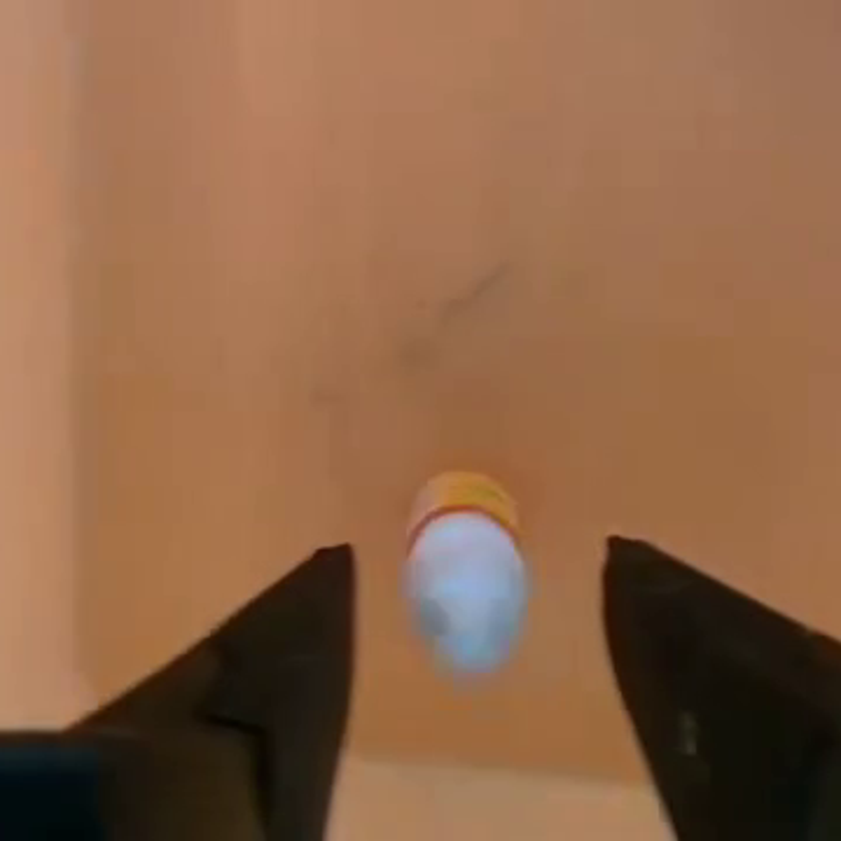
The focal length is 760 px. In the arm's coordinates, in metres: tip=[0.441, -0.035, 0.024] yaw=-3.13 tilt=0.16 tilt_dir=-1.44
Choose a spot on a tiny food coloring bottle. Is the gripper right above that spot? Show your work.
Tiny food coloring bottle: pixel (463, 589)
Spot straight below the gripper: (473, 559)
Gap right in the image ~ -0.002 m
Gap up in the image ~ 0.000 m
Image right, in the arm's axes = (cos(yaw), sin(yaw)) = (cos(-3.13), sin(-3.13)) = (-1.000, -0.012)
Image up, in the arm's axes = (-sin(yaw), cos(yaw)) = (0.012, -1.000)
Move = gap right * image right + gap up * image up = -0.002 * (-1.000, -0.012) + 0.000 * (0.012, -1.000) = (0.002, 0.000) m
Goal = tip + move = (0.441, -0.035) + (0.002, 0.000) = (0.443, -0.035) m
Distance to move = sqrt(0.002**2 + 0.000**2) = 0.002 m
Lined up (within 0.02 m)? 0.002 < 0.02, so yes
